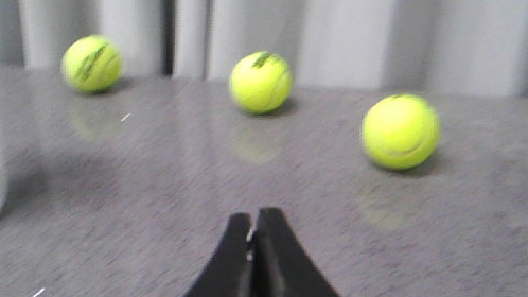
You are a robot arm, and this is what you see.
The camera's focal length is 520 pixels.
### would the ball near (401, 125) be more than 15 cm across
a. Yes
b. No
b. No

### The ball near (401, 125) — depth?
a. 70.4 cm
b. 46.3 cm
b. 46.3 cm

